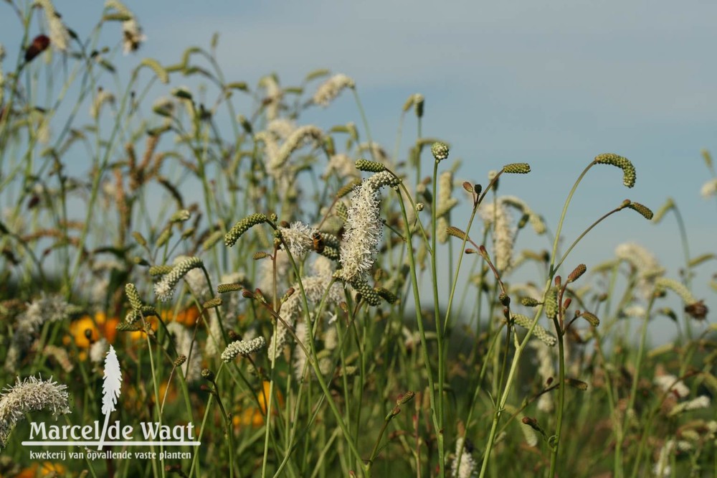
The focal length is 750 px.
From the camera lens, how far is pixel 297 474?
185cm

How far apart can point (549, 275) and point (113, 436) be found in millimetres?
1429

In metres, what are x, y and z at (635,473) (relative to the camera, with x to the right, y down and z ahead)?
(0.84, 0.71, 2.26)

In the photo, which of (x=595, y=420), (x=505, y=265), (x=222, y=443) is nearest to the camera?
(x=505, y=265)

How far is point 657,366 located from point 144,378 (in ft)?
7.62

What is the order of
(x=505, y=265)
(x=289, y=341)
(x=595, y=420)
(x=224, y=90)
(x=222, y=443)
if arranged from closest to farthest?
(x=289, y=341), (x=505, y=265), (x=222, y=443), (x=224, y=90), (x=595, y=420)

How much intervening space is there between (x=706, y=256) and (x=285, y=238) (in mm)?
2025

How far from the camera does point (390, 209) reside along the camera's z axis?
3.02m

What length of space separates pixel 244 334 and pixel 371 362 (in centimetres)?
41

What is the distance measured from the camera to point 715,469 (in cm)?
243

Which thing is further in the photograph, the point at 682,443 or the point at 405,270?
the point at 682,443

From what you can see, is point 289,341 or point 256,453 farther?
point 256,453

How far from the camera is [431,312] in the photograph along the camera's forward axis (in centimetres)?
323

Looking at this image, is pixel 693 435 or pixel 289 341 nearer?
pixel 289 341

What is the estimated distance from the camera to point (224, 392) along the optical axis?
7.10 feet

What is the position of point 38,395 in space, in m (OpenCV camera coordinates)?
(-0.61, 0.30, 1.42)

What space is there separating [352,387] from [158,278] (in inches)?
25.8

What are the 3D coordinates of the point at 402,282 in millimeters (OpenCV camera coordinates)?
(129, 127, 2191)

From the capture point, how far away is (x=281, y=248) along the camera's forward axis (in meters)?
1.59

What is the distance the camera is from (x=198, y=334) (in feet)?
10.9

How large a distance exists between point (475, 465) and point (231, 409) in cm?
70

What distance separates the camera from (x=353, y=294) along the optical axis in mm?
1991

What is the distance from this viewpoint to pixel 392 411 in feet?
4.74
